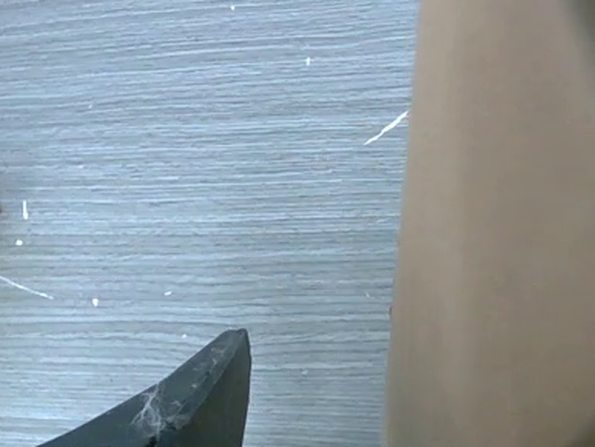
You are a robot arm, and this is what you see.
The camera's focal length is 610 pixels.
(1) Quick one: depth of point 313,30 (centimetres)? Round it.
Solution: 31 centimetres
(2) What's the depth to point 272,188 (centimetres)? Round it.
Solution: 29 centimetres
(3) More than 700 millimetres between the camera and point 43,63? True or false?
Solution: False
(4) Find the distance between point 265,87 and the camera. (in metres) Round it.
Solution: 0.31 metres
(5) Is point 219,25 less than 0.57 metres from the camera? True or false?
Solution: True
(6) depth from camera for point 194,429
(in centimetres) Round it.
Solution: 10 centimetres
